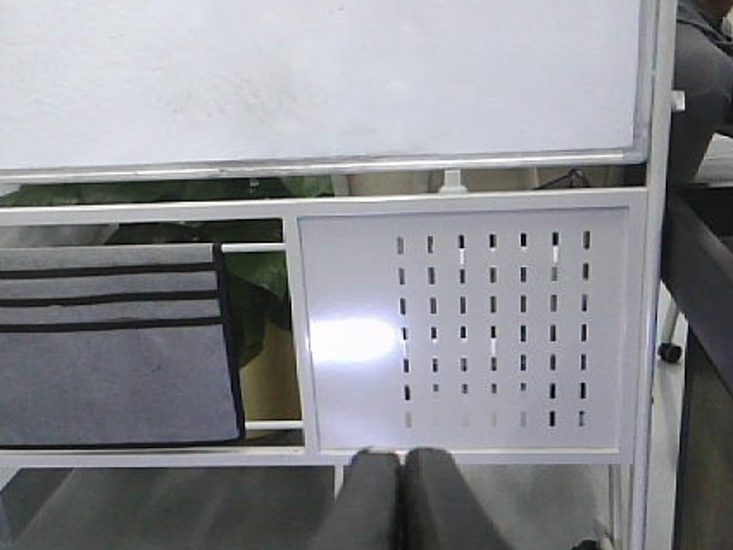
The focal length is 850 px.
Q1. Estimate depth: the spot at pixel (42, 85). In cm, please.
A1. 106.3 cm

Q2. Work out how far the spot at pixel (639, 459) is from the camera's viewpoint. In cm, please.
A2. 113.0 cm

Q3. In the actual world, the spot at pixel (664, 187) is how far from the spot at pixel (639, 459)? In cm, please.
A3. 37.1 cm

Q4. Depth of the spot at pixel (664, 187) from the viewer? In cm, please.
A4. 101.6 cm

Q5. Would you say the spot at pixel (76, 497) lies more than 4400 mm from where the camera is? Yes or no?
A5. no

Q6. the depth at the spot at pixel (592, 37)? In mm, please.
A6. 978 mm

